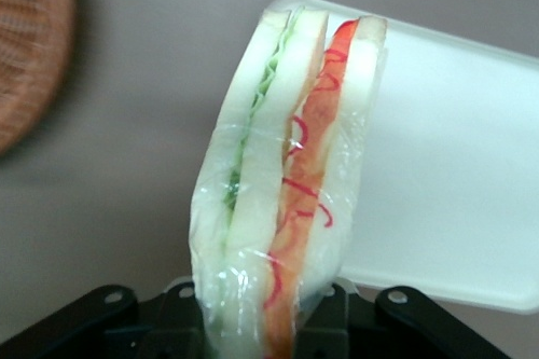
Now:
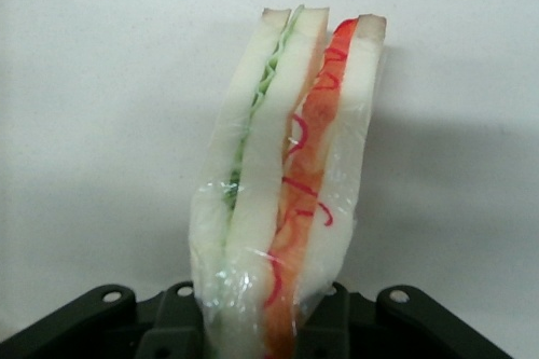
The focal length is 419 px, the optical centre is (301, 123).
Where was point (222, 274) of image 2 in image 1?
moved
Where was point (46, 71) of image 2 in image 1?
hidden
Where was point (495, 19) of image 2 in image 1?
[513, 105]
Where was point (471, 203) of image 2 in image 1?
[488, 196]
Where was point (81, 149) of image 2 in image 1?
hidden
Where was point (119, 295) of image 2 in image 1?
on the gripper
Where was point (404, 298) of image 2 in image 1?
on the gripper
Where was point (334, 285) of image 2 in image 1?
on the gripper
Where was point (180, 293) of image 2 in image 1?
on the gripper
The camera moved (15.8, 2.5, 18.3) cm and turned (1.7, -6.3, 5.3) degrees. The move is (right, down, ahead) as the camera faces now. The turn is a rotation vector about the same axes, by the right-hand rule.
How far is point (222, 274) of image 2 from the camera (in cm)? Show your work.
Same point in image 1: it moved, so can't triangulate
Estimated depth ≈ 10.6 cm
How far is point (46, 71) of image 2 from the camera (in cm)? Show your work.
Same point in image 1: hidden, so can't triangulate
Estimated depth ≈ 21.4 cm
